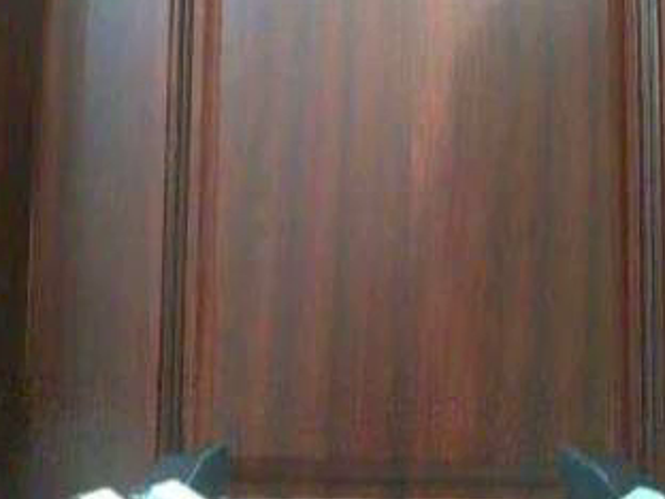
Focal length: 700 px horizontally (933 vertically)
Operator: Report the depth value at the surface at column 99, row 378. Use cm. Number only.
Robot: 60.3
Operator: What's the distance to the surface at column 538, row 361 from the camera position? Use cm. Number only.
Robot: 59.4
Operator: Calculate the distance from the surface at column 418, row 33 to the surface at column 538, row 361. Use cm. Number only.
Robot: 24.2
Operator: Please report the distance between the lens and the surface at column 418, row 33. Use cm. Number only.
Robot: 62.1
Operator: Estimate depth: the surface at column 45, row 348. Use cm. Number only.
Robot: 60.1
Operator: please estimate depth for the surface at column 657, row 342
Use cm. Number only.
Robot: 59.0
